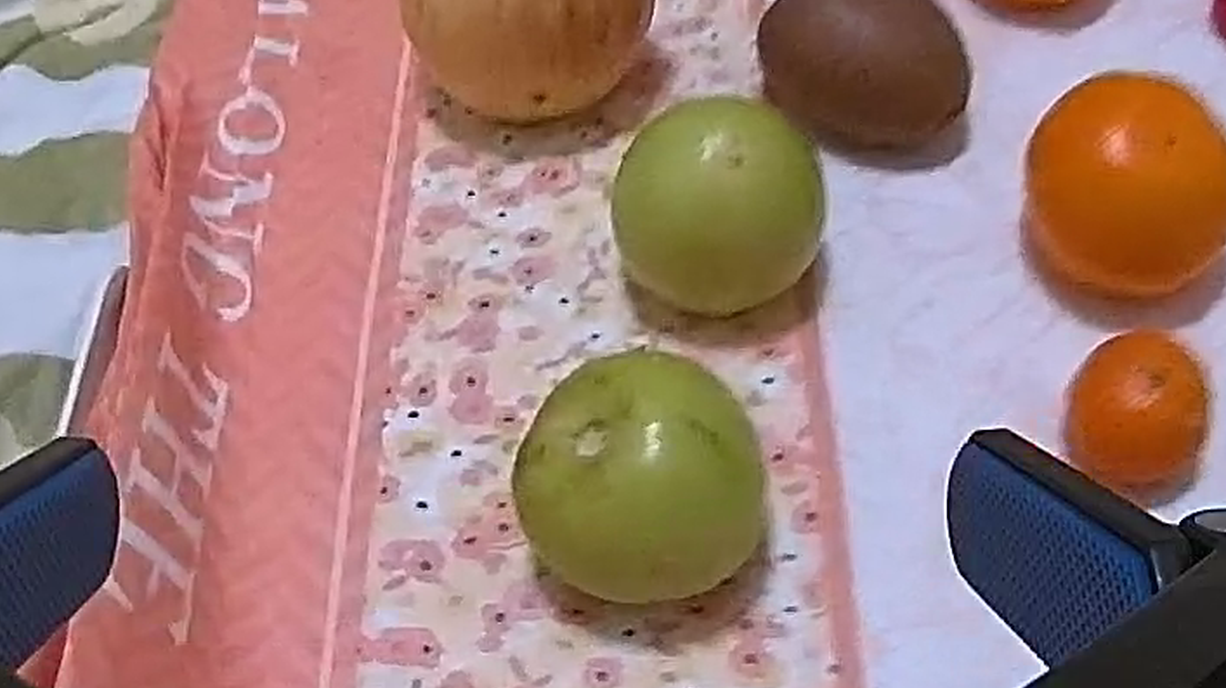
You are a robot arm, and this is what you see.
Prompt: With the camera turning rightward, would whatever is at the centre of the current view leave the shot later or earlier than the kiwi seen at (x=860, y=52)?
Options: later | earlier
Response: earlier

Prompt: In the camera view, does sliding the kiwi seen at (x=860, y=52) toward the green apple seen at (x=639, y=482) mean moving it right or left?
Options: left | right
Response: left

